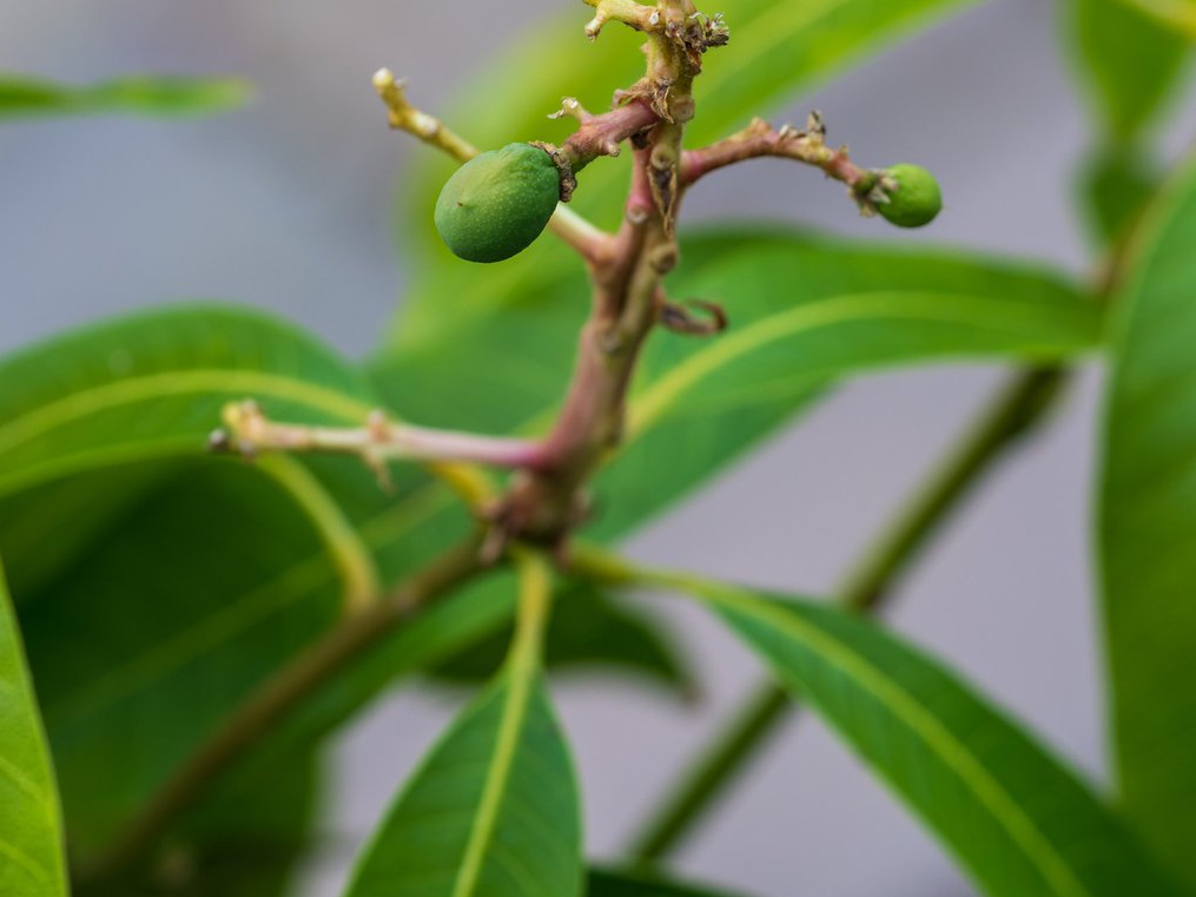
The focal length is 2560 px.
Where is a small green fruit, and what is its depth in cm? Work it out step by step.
Location: (497, 203)
Edges: (445, 245), (552, 158)
Apparent size = sqrt((552 - 445)^2 + (245 - 158)^2) = 138 px
Physical size ≈ 1.3 cm
Distance = focal length * physical size / apparent size = 2560 * 1.3 / 138 = 24.1 cm
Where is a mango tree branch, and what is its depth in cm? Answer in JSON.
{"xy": [626, 261], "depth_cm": 26.1}
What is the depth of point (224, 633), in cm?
36.0
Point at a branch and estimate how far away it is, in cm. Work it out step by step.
Location: (858, 594)
Edges: (638, 857), (1054, 365)
Apparent size = sqrt((1054 - 638)^2 + (857 - 365)^2) = 644 px
Physical size ≈ 9.7 cm
Distance = focal length * physical size / apparent size = 2560 * 9.7 / 644 = 38.6 cm
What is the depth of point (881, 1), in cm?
34.5
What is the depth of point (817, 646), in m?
0.319
